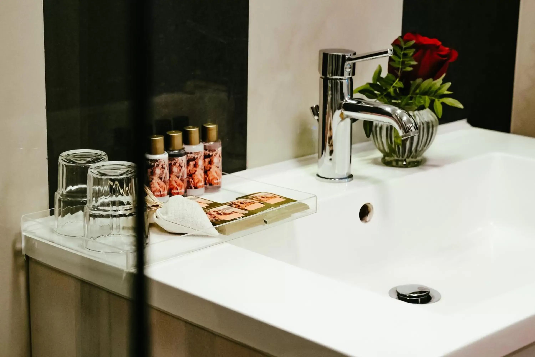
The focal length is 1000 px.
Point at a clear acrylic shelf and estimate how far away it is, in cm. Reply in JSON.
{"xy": [168, 240], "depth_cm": 106.4}
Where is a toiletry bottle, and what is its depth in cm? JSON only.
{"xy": [194, 161], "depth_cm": 119.1}
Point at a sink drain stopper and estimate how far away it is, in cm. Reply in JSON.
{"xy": [414, 294], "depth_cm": 123.0}
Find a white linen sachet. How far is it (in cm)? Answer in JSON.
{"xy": [183, 217], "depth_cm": 107.4}
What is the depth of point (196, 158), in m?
1.192
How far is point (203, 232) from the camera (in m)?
1.075
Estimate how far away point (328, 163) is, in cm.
130.7
